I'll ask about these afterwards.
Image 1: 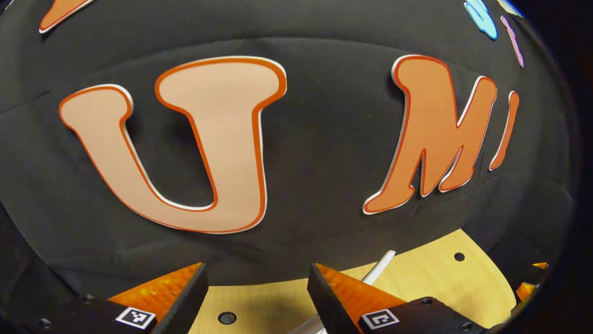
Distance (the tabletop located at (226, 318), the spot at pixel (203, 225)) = 46.4 centimeters
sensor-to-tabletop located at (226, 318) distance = 50.7 centimeters
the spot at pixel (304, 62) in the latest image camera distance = 24.0 centimeters
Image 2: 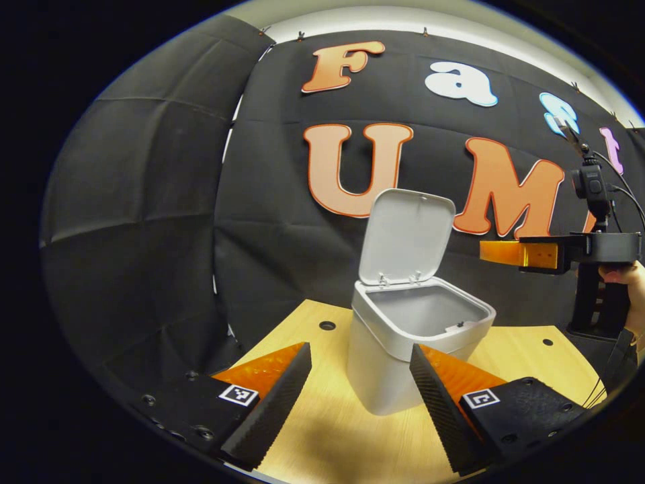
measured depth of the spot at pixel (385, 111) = 52.0 centimeters
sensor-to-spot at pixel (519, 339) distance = 47.2 centimeters
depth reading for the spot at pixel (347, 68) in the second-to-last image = 25.6 centimeters
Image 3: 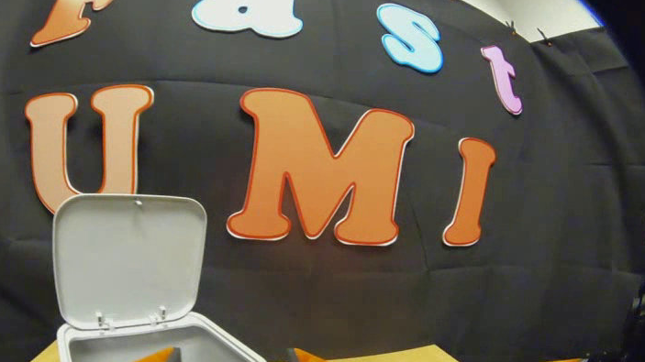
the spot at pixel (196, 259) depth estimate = 38.5 centimeters
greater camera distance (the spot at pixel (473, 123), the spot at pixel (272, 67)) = the spot at pixel (473, 123)
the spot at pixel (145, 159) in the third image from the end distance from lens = 25.8 centimeters
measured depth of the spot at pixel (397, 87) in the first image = 28.5 centimeters
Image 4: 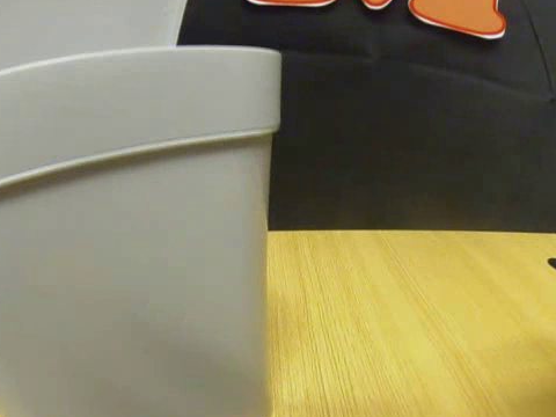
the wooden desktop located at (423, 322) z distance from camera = 40.1 centimeters
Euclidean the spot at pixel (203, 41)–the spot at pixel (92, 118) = 39.5 centimeters
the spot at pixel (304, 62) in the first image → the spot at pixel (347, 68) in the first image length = 5.8 centimeters
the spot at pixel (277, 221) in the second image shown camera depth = 73.0 centimeters
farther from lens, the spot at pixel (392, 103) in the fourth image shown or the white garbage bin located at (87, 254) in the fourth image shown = the spot at pixel (392, 103) in the fourth image shown
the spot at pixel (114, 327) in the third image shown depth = 28.0 centimeters
